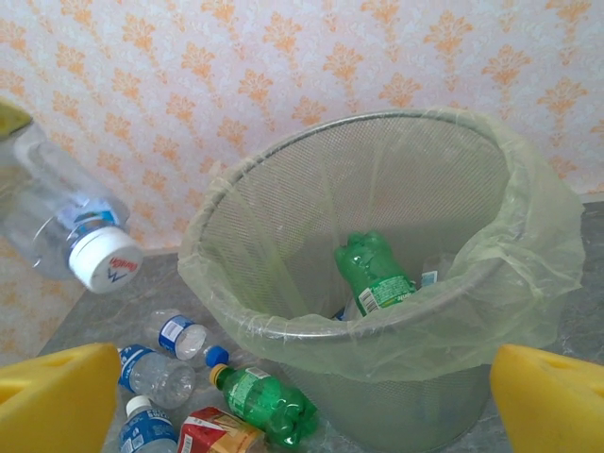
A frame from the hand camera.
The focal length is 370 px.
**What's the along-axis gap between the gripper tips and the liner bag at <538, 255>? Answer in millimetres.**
about 107 mm

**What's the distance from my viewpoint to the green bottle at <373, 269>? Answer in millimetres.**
about 376 mm

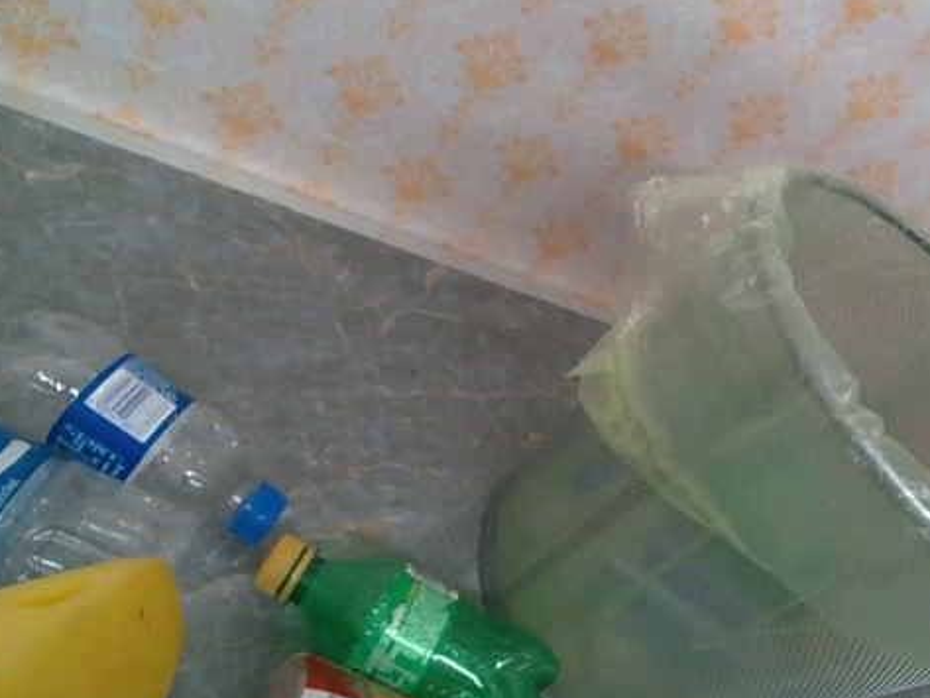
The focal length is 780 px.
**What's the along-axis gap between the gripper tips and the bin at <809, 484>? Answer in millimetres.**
about 160 mm

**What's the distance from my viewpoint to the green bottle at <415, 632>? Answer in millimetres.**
about 378 mm

